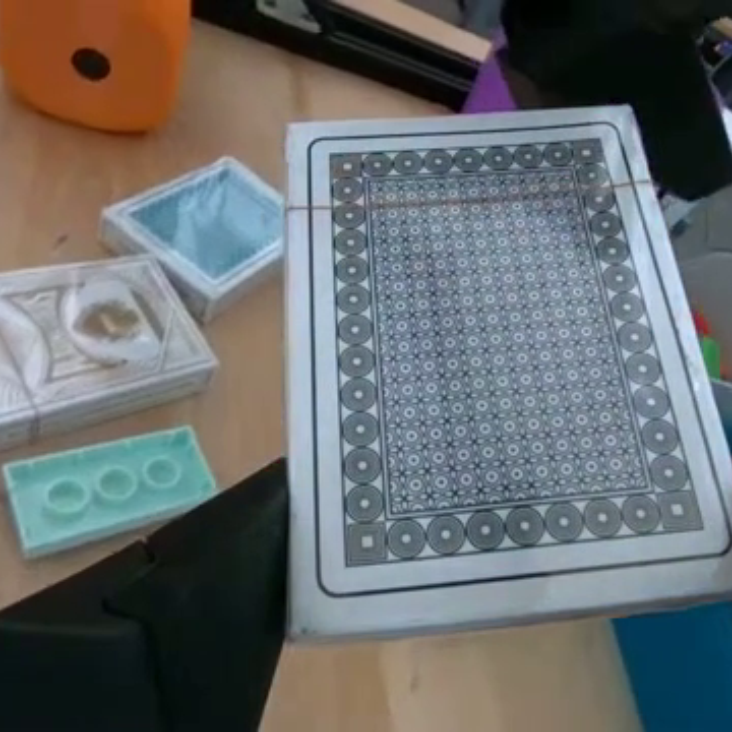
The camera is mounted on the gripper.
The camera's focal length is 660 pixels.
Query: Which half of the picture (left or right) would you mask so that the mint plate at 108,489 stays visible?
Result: right
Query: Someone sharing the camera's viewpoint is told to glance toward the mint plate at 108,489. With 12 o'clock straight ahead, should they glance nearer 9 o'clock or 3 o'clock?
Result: 9 o'clock
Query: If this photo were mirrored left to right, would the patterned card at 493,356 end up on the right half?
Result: no
